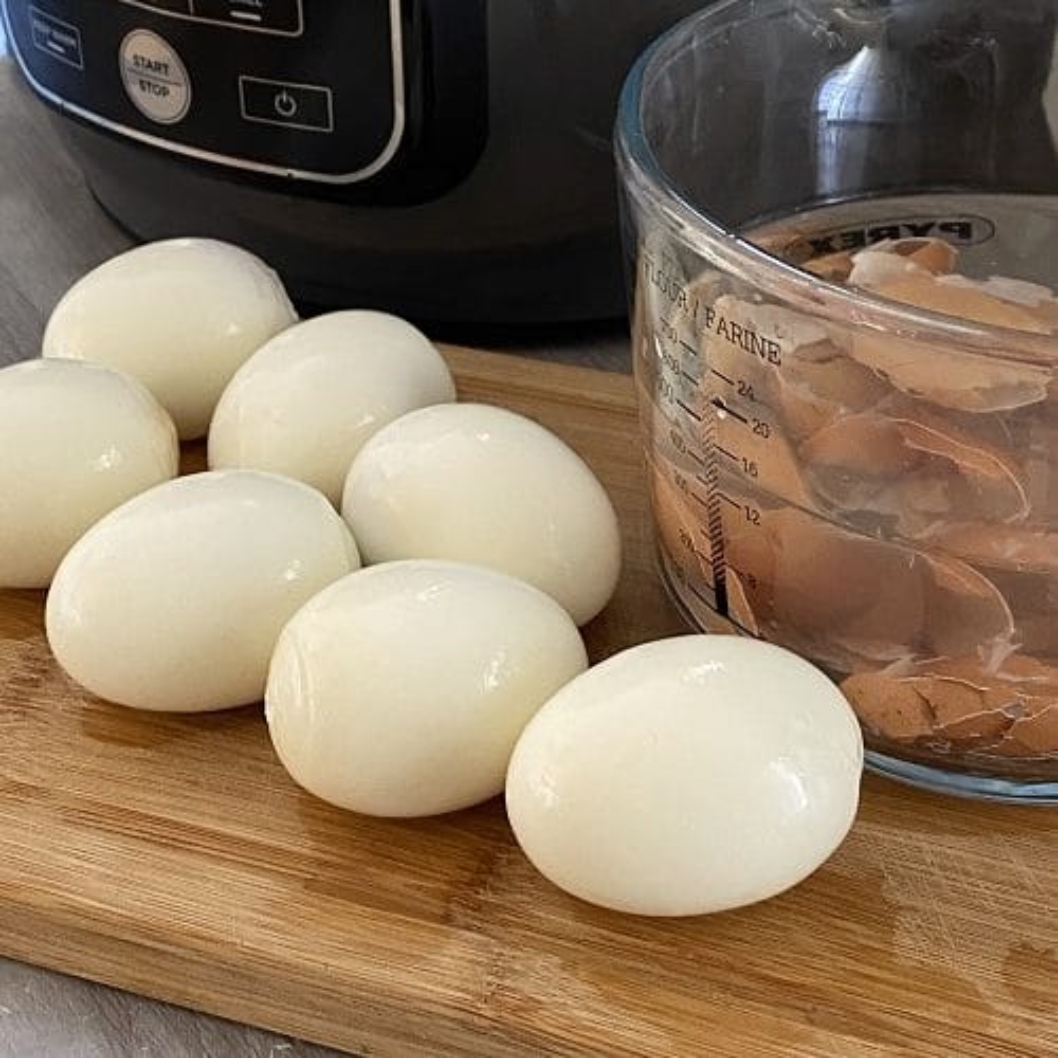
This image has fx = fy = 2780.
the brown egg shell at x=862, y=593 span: 0.047m
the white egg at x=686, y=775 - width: 0.041m
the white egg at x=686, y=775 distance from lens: 0.410m
